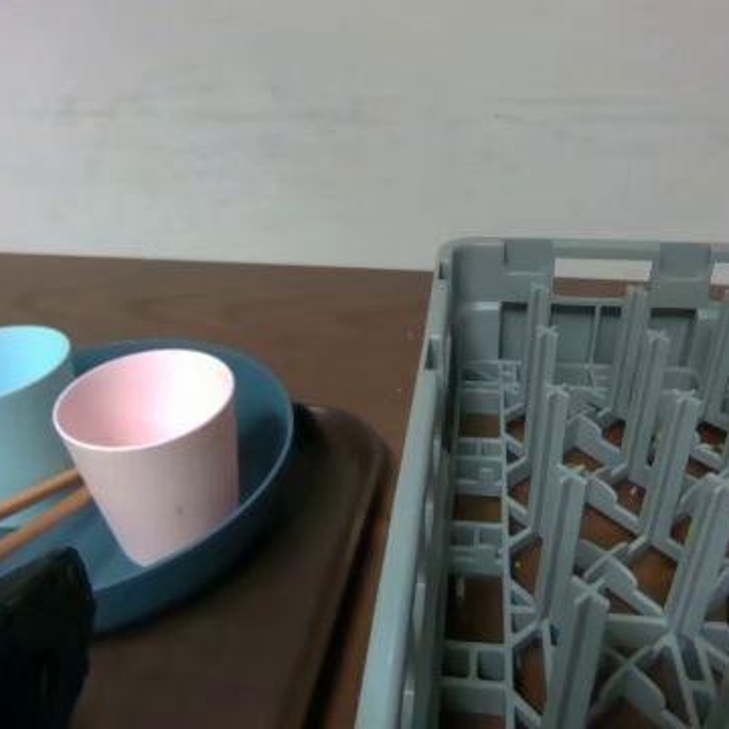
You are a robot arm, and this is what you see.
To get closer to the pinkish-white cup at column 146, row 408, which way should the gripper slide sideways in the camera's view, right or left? Left
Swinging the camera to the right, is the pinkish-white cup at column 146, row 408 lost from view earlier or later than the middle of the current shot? Earlier
